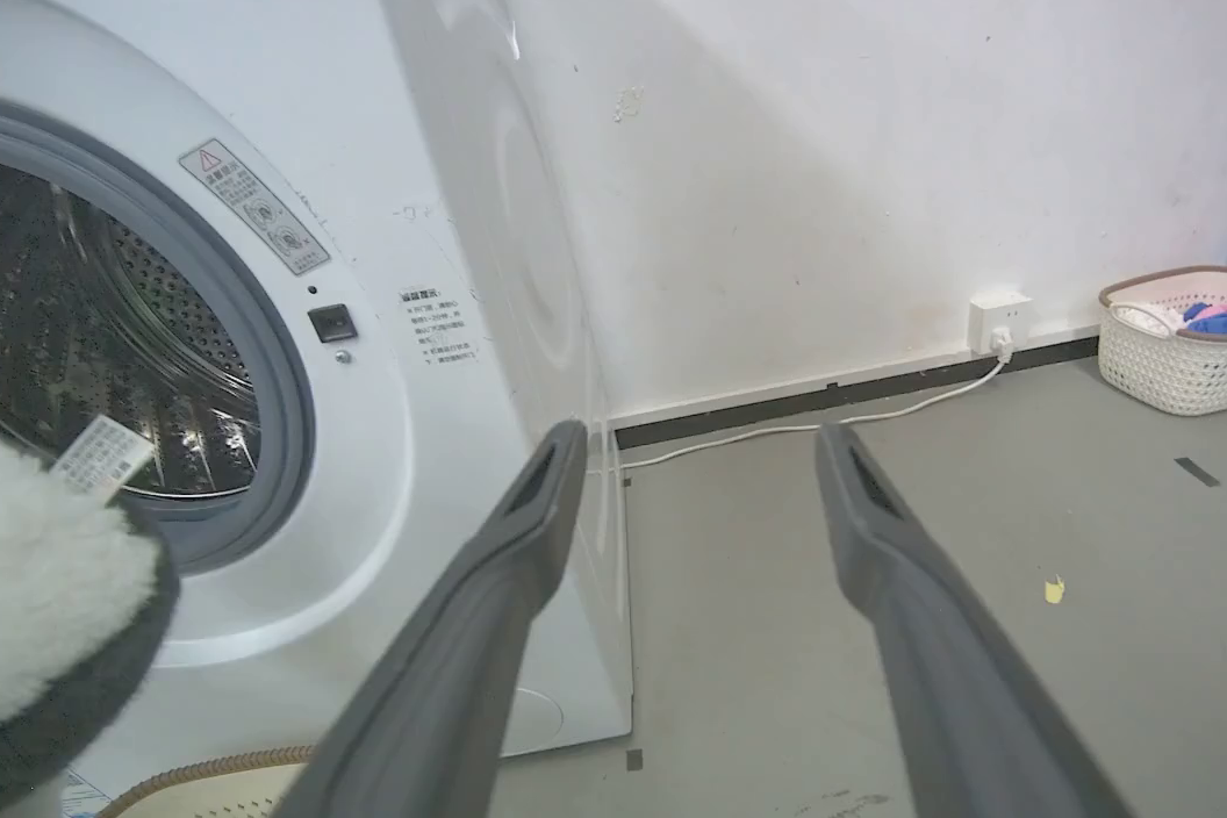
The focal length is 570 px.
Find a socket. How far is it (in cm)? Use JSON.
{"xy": [997, 308], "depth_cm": 94.8}
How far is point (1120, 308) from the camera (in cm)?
90.2
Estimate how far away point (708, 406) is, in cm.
100.3
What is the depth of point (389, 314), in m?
0.326
